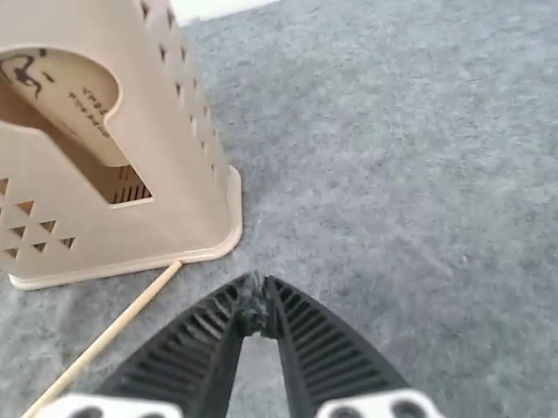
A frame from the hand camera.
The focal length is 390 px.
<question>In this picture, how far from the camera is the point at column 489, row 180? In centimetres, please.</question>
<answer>20.8cm</answer>
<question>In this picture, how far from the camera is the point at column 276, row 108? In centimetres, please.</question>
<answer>27.2cm</answer>
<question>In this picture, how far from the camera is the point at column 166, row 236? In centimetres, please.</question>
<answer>21.1cm</answer>
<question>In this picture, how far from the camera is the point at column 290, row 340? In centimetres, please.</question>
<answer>9.9cm</answer>
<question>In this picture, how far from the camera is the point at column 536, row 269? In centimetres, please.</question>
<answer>17.9cm</answer>
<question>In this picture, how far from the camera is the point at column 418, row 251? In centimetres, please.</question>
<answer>19.5cm</answer>
